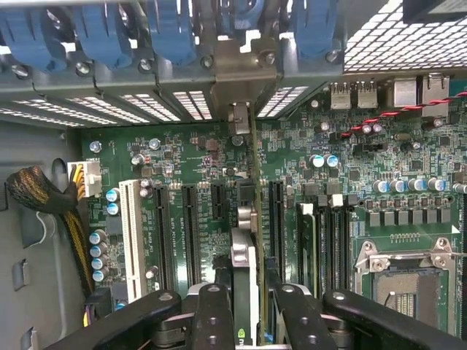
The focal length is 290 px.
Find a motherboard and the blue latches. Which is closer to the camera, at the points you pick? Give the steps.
Motherboard: at (203, 156), depth ≈ 20.4 cm
Blue latches: at (171, 33), depth ≈ 7.9 cm
Comparison: 7.9 < 20.4
Closer: blue latches
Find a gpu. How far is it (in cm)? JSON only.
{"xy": [246, 251], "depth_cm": 13.3}
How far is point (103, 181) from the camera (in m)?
0.20
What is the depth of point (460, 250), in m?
0.21
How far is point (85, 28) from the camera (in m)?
0.08
